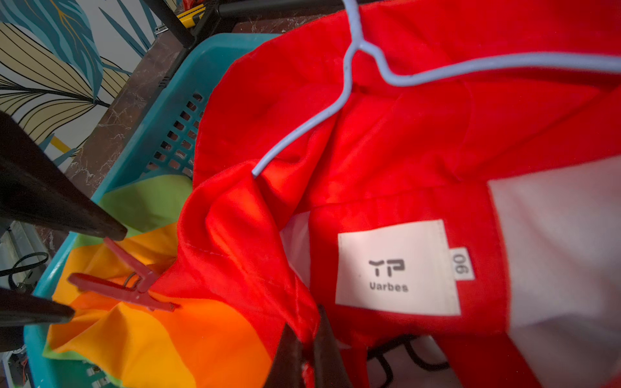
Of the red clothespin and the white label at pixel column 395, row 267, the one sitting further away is the red clothespin.
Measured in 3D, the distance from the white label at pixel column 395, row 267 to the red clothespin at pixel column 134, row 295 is 14.5 centimetres.
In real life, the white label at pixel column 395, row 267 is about 5.1 centimetres long.
